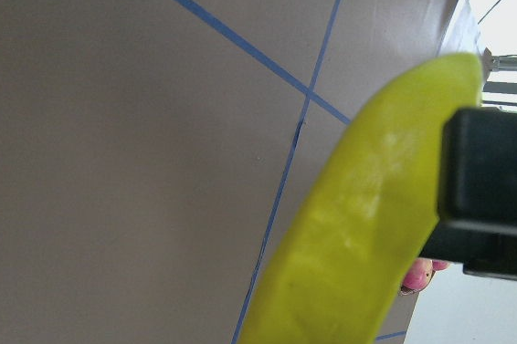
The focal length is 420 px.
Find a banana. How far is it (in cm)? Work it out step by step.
Location: (365, 220)
Endpoints: (297, 214), (408, 266)
Span in pixels = √((408 − 297)² + (266 − 214)²) = 123 px
Actual span ≈ 4.0 cm
Depth = focal length × actual span / span in pixels = 420 × 4.0 / 123 = 13.7 cm
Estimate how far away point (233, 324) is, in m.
0.57
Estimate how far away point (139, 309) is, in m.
0.44
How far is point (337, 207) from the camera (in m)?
0.14
